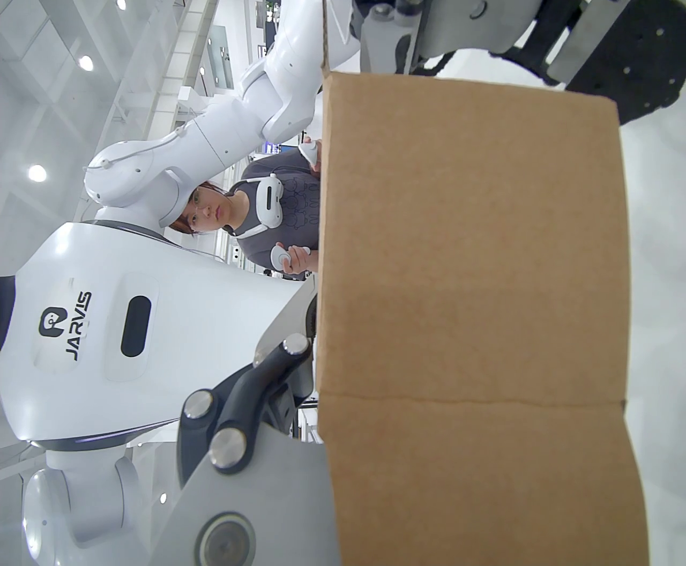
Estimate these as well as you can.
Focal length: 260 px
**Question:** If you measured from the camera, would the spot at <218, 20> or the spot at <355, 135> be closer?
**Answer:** The spot at <355, 135>.

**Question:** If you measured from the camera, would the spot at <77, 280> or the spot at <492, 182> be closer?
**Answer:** The spot at <492, 182>.

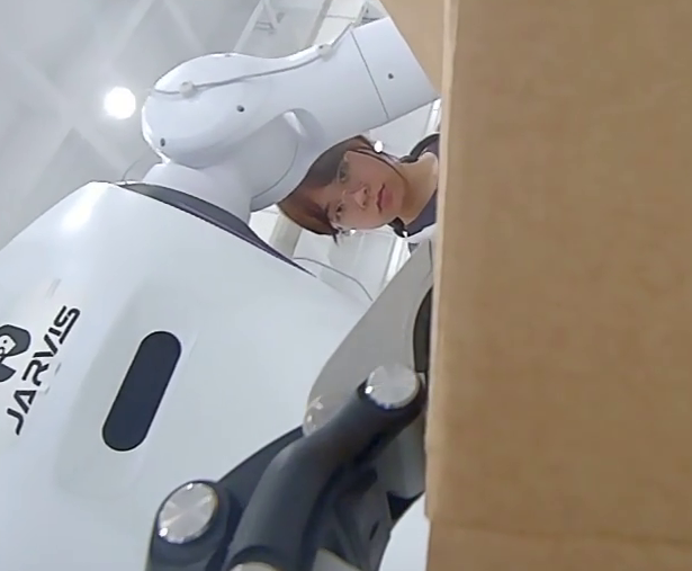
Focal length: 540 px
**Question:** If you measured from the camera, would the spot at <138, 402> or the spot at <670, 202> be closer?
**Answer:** The spot at <670, 202>.

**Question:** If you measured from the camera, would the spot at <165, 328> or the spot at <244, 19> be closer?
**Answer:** The spot at <165, 328>.

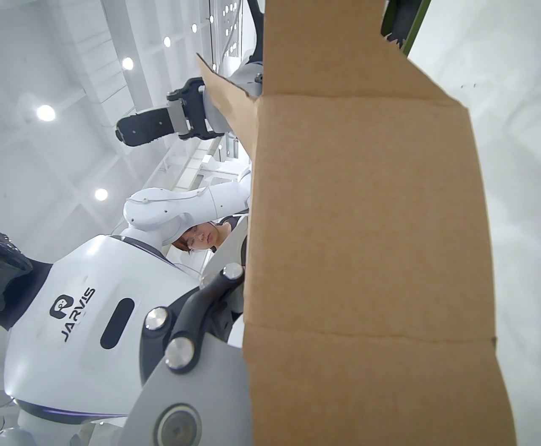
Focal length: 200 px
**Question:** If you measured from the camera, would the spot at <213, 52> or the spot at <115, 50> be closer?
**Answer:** The spot at <115, 50>.

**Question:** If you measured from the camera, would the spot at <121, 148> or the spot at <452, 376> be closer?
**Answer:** The spot at <452, 376>.

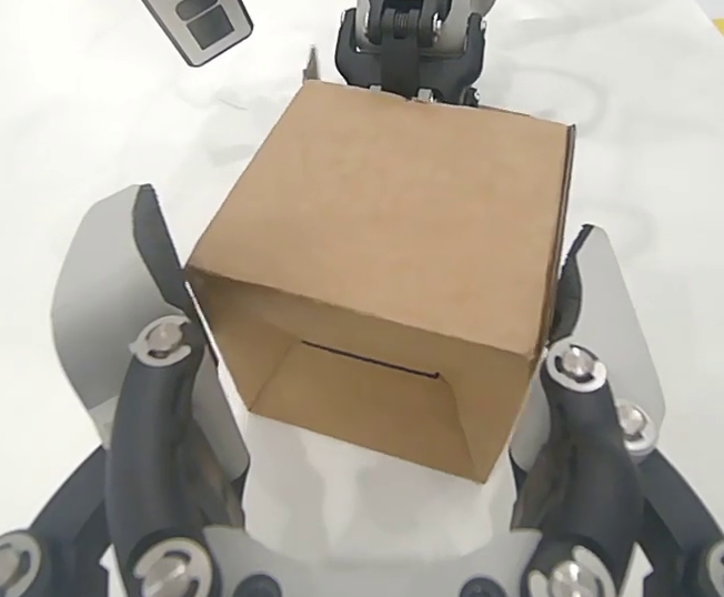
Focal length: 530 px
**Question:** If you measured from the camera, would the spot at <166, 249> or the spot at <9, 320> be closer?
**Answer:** The spot at <166, 249>.

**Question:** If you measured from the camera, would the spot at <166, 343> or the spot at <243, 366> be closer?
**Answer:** The spot at <166, 343>.

